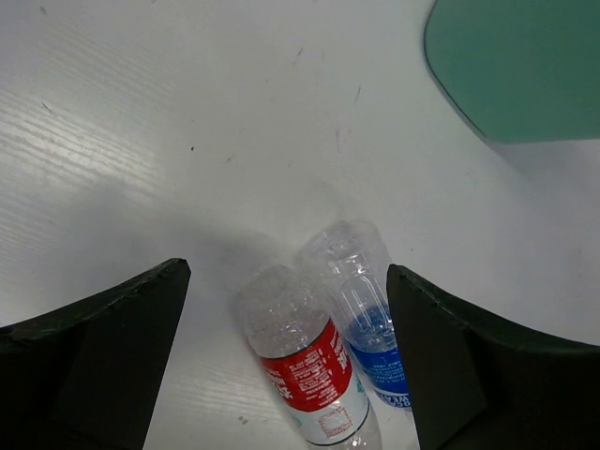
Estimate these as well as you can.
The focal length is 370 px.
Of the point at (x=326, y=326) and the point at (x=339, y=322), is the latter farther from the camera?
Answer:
yes
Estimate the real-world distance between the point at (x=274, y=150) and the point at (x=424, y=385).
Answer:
The real-world distance between the point at (x=274, y=150) and the point at (x=424, y=385) is approximately 223mm.
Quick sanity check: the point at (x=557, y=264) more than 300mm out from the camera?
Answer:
yes
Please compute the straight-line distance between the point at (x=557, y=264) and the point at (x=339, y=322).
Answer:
From the point at (x=557, y=264) to the point at (x=339, y=322) it is 374mm.
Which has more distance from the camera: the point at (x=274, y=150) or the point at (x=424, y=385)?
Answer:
From the camera's viewpoint, the farther of the point at (x=424, y=385) and the point at (x=274, y=150) is the point at (x=274, y=150).
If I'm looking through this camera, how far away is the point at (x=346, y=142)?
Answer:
The z-distance from the camera to the point at (x=346, y=142) is 323mm.
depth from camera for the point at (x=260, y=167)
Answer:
The distance between the camera and the point at (x=260, y=167) comes out to 288mm.
